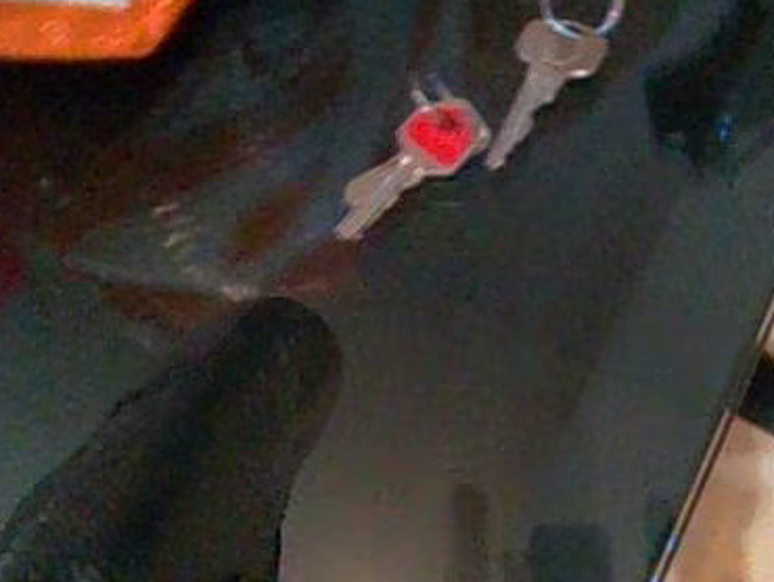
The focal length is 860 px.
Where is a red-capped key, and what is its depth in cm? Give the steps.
Position in the image: (446, 130)
Edge pixels: (339, 221), (470, 104)
Apparent size = √((470 − 339)² + (221 − 104)²) = 176 px
True size ≈ 5.4 cm
Distance = focal length × true size ÷ apparent size = 860 × 5.4 ÷ 176 = 26.4 cm
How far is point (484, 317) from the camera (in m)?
0.258
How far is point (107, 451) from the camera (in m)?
0.069
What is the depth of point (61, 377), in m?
0.258
